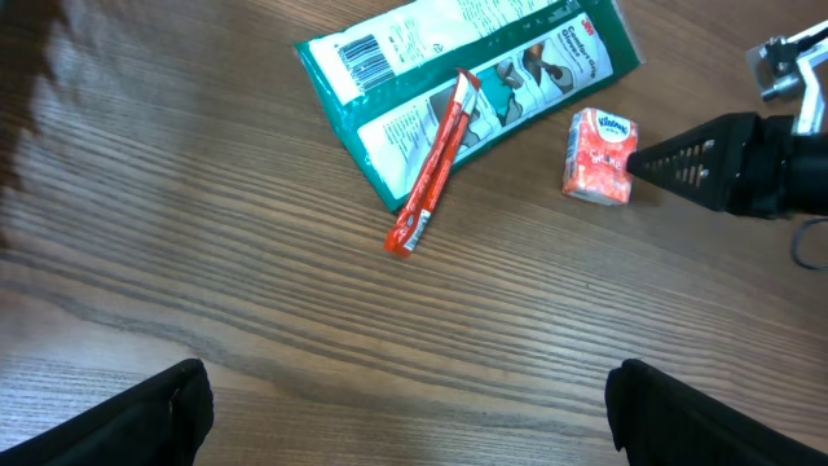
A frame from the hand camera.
1. If I put my fingers on the right side of the red stick sachet at pixel [434, 161], from the camera's view, are they between the red stick sachet at pixel [434, 161] and the orange-red Kleenex tissue pack at pixel [598, 155]?
[A] no [B] yes
[B]
2. If some code reports x(the orange-red Kleenex tissue pack at pixel [598, 155]) > x(the red stick sachet at pixel [434, 161]) for this photo, which way across the image, left or right, does its x-axis run?
[A] left [B] right
[B]
